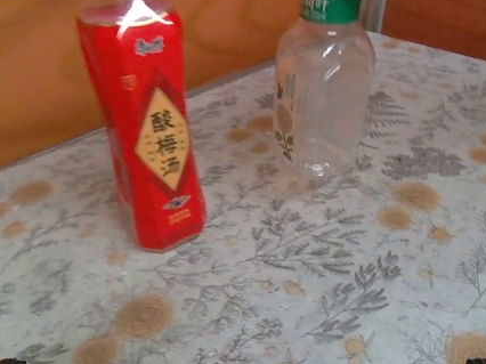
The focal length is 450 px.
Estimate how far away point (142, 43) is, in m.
0.254
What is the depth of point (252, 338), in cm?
29.2
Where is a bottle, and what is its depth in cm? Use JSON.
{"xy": [130, 30], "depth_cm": 25.0}
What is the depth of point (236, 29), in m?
0.639
